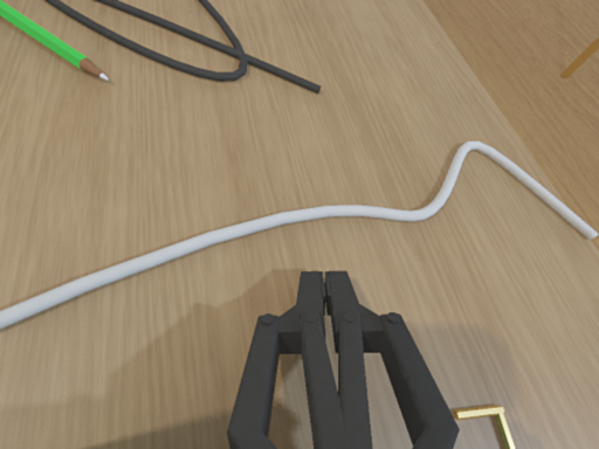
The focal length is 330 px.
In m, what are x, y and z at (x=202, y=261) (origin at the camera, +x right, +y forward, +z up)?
(-0.044, 0.148, -0.017)

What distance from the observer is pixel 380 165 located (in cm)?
20.2

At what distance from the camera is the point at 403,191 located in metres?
0.195

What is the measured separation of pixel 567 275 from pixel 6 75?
0.334 metres

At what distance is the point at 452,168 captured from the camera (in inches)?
8.14

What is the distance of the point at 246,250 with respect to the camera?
0.155 m

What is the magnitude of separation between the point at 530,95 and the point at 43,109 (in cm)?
228.7

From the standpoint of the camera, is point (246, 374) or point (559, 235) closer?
point (246, 374)

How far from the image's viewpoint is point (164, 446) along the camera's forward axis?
11.3 cm

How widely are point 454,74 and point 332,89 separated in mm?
120

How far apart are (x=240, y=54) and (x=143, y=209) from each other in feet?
0.425

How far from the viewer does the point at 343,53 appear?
254 mm

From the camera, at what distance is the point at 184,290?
14.0 centimetres

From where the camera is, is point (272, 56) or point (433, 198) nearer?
point (433, 198)

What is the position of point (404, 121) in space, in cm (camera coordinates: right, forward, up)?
(7.3, 22.9, 7.3)

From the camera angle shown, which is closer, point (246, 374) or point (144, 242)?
point (246, 374)

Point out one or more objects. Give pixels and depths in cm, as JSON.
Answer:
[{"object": "pencil", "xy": [49, 40], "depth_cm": 18.4}]

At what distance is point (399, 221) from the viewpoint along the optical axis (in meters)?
0.183
